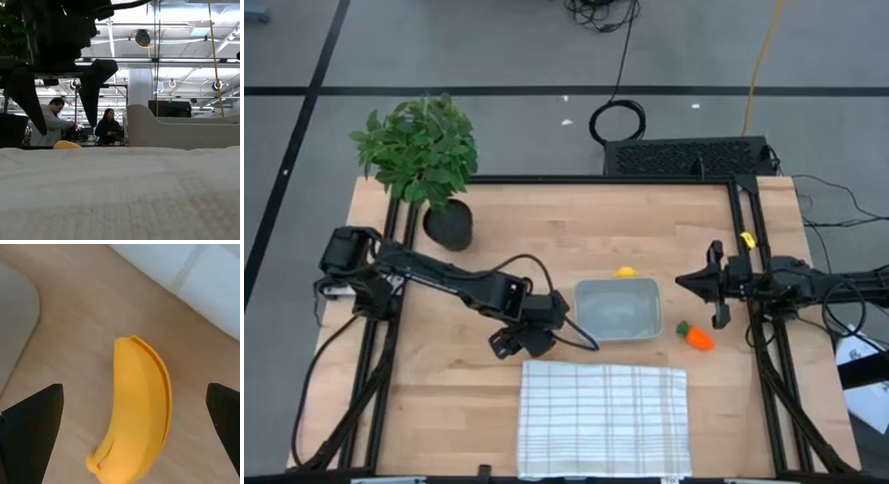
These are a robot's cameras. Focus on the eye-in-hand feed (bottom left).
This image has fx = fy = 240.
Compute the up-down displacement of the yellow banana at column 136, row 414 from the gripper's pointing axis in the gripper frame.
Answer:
down by 2.4 cm
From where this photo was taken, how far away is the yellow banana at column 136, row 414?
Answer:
13.6 cm
